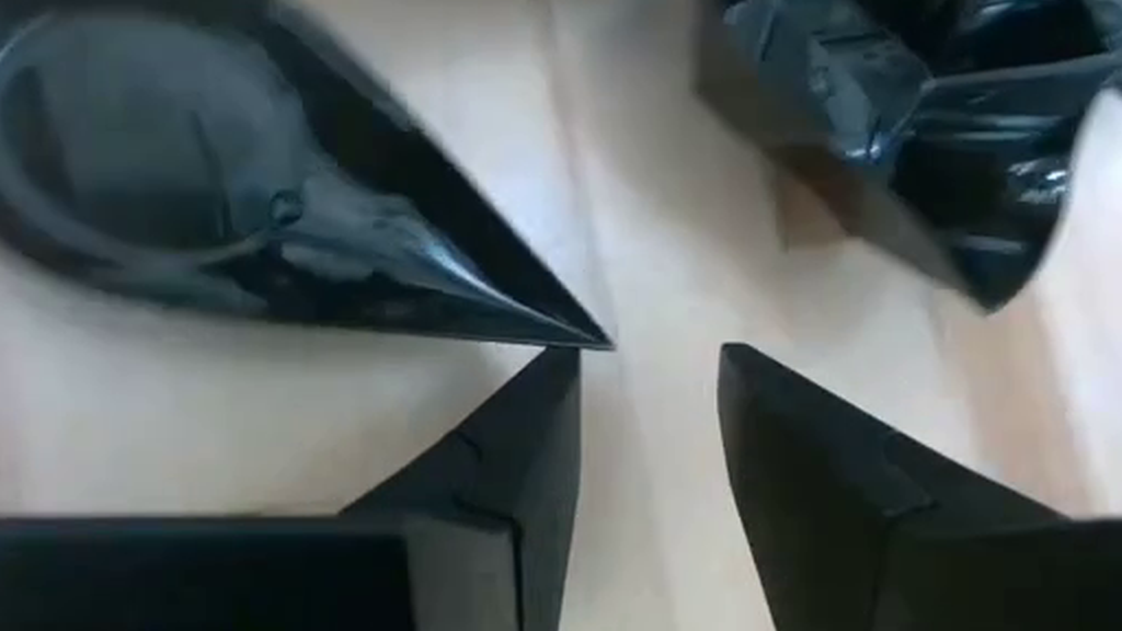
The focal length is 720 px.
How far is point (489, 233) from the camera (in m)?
0.114
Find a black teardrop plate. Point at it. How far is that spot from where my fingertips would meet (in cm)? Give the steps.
Where the fingertips would meet: at (651, 372), depth ≈ 10.9 cm
Black teardrop plate: at (161, 136), depth ≈ 9.6 cm
Ahead = object depth − fingertip depth = 9.6 − 10.9 = -1.3 cm
Right of the fingertips ≈ -6.7 cm
Down from the fingertips ≈ -3.4 cm
Distance = √(ahead² + right² + down²) = √((-1.3)² + (-6.7)² + (-3.4)²) = 7.6 cm
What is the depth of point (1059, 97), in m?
0.134
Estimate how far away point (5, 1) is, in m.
0.092
